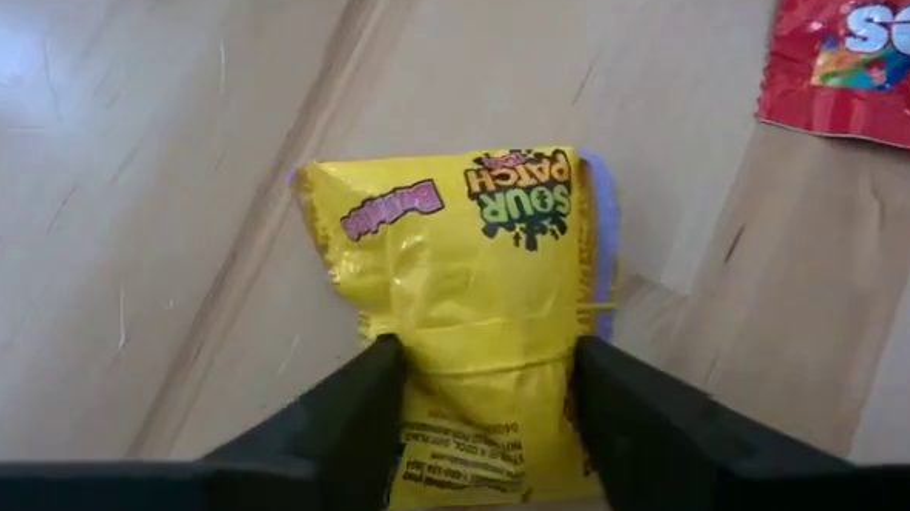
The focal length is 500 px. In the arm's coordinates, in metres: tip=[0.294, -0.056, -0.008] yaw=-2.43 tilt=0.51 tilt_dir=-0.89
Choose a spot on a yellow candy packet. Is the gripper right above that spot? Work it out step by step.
Yellow candy packet: pixel (462, 336)
Spot straight below the gripper: (489, 357)
Offset right in the image ≈ -0.006 m
Offset up in the image ≈ 0.004 m
Image right, in the arm's axes = (cos(yaw), sin(yaw)) = (cos(-2.43), sin(-2.43)) = (-0.757, -0.653)
Image up, in the arm's axes = (-sin(yaw), cos(yaw)) = (0.653, -0.757)
Move = offset right * image right + offset up * image up = -0.006 * (-0.757, -0.653) + 0.004 * (0.653, -0.757) = (0.007, 0.001) m
Goal = tip + move = (0.294, -0.056) + (0.007, 0.001) = (0.301, -0.055) m
Distance to move = sqrt(0.007^2 + 0.001^2) = 0.007 m
Lined up (within 0.02 m)? 0.007 < 0.02, so yes
